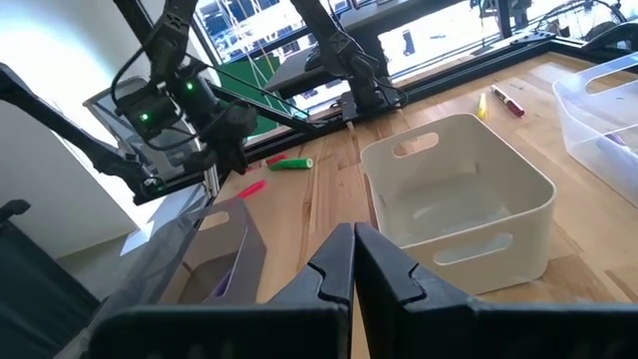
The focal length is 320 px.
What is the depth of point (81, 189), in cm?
275.6
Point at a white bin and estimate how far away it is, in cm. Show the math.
Pixel: (469, 199)
Endpoints: (386, 139), (543, 272)
Size in pixels = √((543 - 386)² + (272 - 139)²) = 206 px
Physical size ≈ 21.6 cm
Distance from the camera = focal length · physical size / size in pixels = 320 · 21.6 / 206 = 33.6 cm
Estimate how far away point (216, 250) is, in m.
0.47
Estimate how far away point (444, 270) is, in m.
0.25
